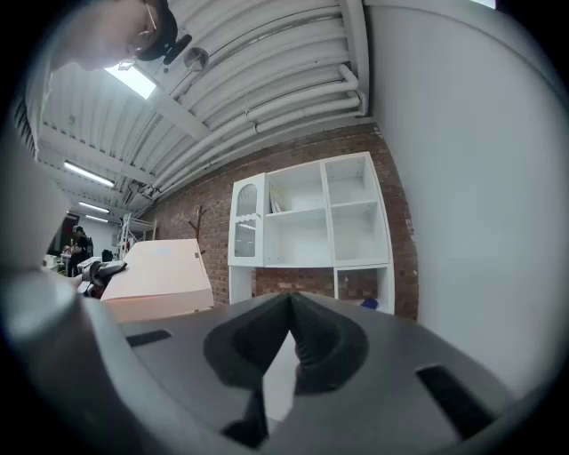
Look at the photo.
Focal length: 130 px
[request] What distance is the spot at 252,132 from the camera at in inches? Return JSON.
[reply] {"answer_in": 46.9}
[request] Please determine whether the spot at 224,157 is closer to the camera than the spot at 289,110. Return JSON.
[reply] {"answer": false}
[request] In three-dimensional space, how far apart are the spot at 305,107 and the spot at 260,210 in inches? Return JSON.
[reply] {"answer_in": 42.9}
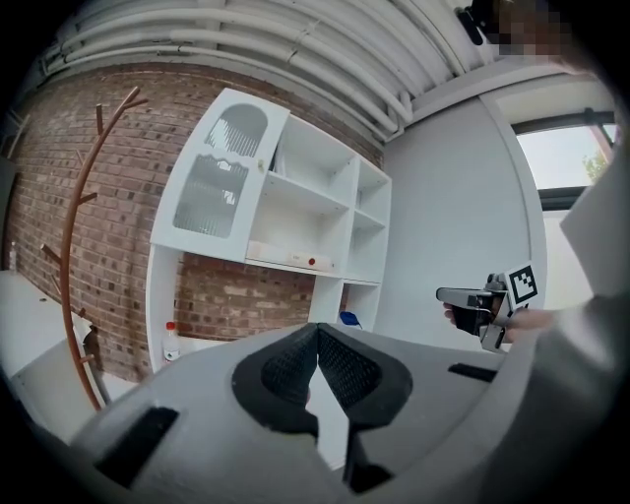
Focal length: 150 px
[request] What distance is the spot at 374,290 from the camera at in inches? Return JSON.
[reply] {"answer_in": 30.8}
[request] Please determine whether the spot at 393,306 is closer to the camera than the spot at 269,131. Return JSON.
[reply] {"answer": false}
[request] In three-dimensional space, how far apart are the spot at 343,251 and the spot at 374,290 in inches? Return JSON.
[reply] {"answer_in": 13.2}
